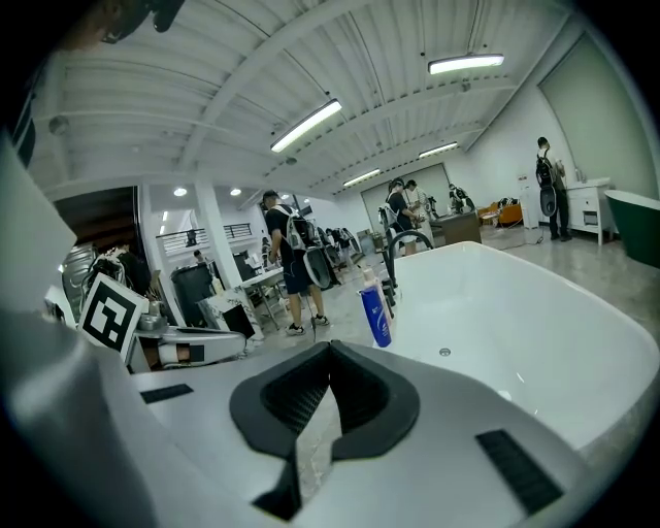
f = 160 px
* **the spot at (290, 127) range from camera (metres):** 1.95
* **the spot at (293, 265) depth value (metres):** 1.64
* **est. distance the spot at (229, 335) to the spot at (290, 127) (metres):** 2.90
* **the spot at (235, 150) camera depth (metres):** 1.96
* **the spot at (256, 131) vs the spot at (229, 335) farther:** spot at (256, 131)
